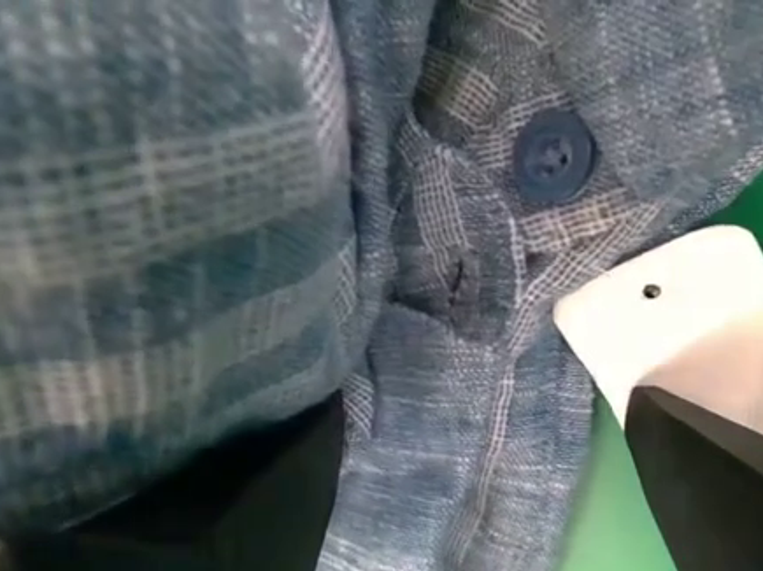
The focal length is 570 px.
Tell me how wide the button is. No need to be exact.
~13 millimetres.
